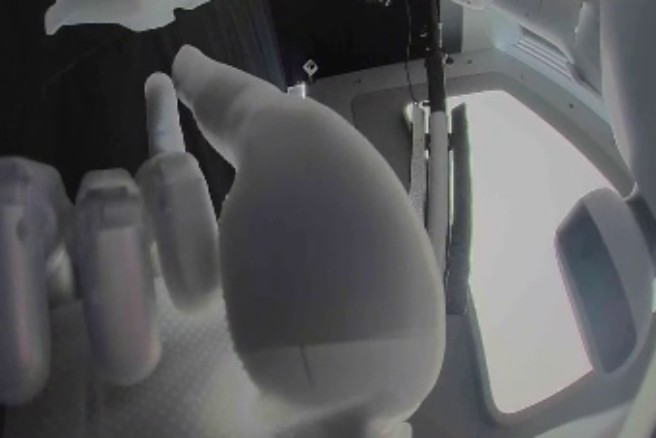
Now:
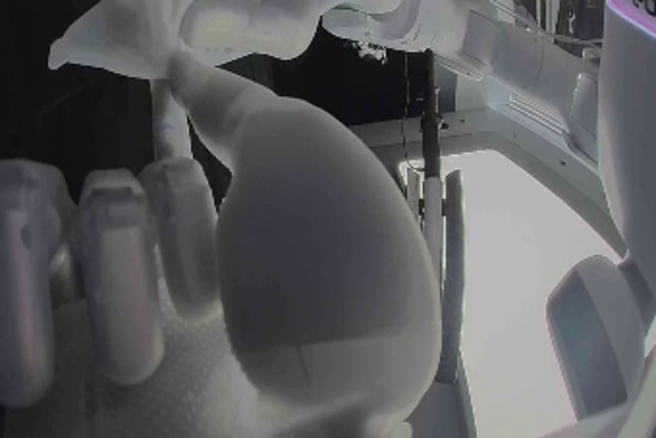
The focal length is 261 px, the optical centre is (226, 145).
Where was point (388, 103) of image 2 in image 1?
[392, 44]
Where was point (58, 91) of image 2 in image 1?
[57, 59]
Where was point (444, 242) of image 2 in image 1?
[452, 175]
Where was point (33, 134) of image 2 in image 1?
[36, 105]
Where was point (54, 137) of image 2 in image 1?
[57, 105]
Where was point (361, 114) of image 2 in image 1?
[364, 58]
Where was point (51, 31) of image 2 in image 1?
[43, 1]
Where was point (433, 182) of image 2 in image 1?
[438, 116]
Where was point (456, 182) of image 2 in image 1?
[462, 115]
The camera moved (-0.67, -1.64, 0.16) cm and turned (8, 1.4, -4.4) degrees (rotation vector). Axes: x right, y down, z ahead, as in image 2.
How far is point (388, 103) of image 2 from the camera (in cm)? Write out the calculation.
Match in image 1: (392, 44)
Lens distortion: too large to triangulate
Depth ≈ 252.0 cm
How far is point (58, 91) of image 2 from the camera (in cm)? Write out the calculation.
Match in image 1: (57, 59)
Lens distortion: too large to triangulate
Depth ≈ 55.3 cm
